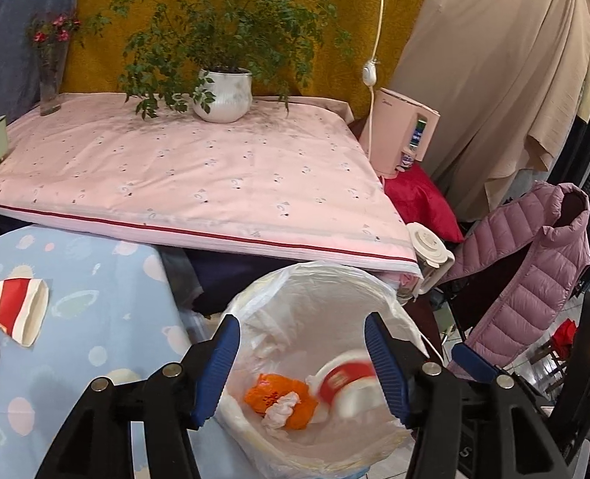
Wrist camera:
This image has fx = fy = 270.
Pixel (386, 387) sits 8.2 cm from the camera.
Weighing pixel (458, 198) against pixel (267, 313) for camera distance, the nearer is pixel (267, 313).
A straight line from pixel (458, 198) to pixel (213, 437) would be 111.0 cm long.
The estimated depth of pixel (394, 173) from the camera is 72.6 cm.
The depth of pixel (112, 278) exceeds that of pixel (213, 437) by 9.4 cm.
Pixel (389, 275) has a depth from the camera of 40.7 cm.
